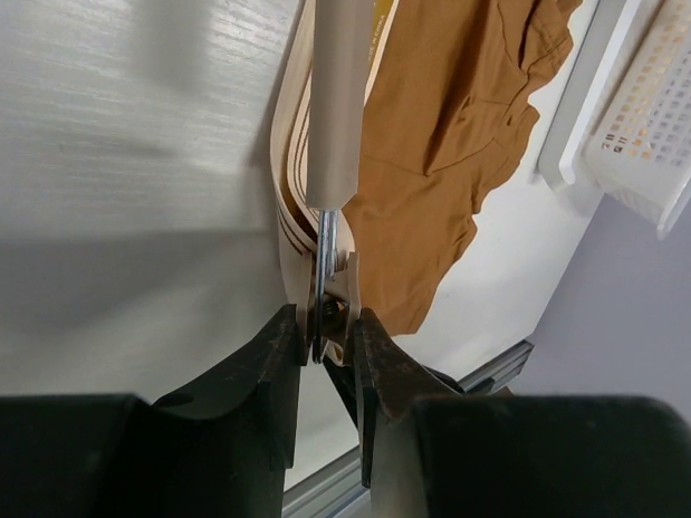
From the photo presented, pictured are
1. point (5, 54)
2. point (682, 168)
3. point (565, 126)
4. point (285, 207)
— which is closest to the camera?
point (5, 54)

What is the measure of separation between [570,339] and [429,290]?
0.580 meters

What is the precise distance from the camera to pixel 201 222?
0.162 metres

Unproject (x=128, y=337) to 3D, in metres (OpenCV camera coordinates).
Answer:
(-0.080, 0.029, 0.160)

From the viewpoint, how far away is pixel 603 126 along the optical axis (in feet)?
1.546

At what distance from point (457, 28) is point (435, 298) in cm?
21.1

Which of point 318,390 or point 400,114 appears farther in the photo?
point 318,390

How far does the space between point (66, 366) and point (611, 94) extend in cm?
54.0

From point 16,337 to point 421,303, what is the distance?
25.4 cm

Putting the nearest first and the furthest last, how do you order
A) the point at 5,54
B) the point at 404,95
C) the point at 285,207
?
the point at 5,54
the point at 285,207
the point at 404,95

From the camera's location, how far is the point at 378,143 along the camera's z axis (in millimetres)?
214

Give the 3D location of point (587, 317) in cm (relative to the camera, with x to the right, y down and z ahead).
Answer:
(42.4, 10.3, 75.8)

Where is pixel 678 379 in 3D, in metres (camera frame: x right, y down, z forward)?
(0.532, 0.192, 0.689)

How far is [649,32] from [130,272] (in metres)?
0.553

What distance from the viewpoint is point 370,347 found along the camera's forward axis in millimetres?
102

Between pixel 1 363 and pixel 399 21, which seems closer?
pixel 1 363

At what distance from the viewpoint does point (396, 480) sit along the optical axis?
0.030 meters

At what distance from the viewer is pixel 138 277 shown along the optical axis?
0.152 meters

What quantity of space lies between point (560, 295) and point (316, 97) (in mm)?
788

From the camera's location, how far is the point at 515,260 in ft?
1.608

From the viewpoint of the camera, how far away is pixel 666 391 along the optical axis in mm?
699

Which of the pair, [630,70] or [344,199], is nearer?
[344,199]

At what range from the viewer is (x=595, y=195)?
0.659 metres
